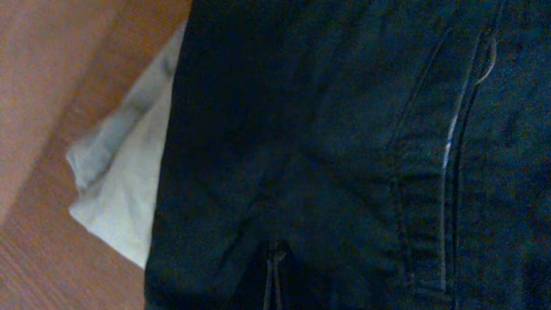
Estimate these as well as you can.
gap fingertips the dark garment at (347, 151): 11.1 cm.
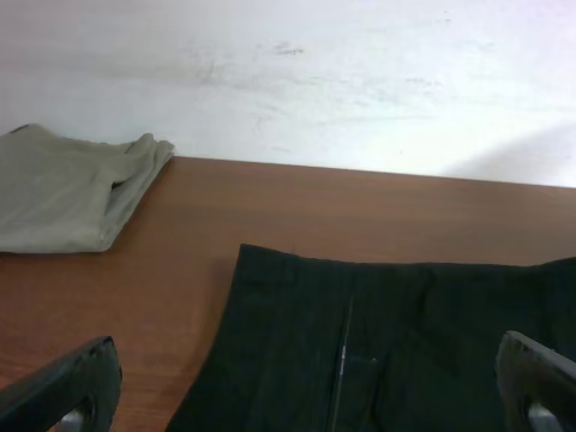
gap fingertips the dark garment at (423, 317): 27.8 cm.
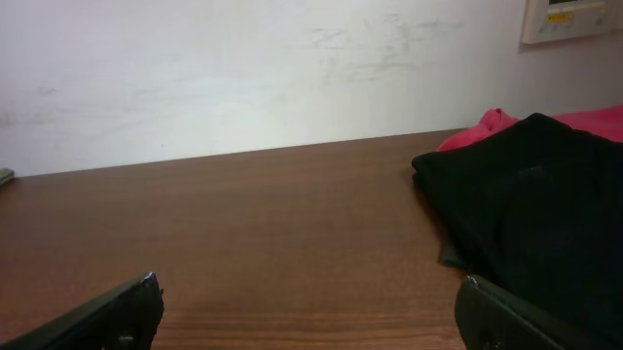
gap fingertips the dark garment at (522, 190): 36.1 cm.
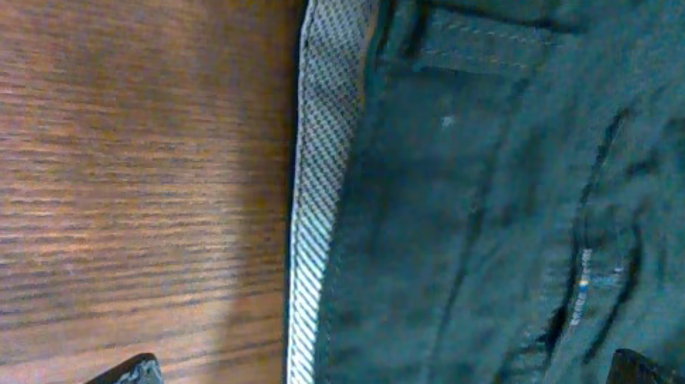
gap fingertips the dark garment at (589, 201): 13.9 cm.
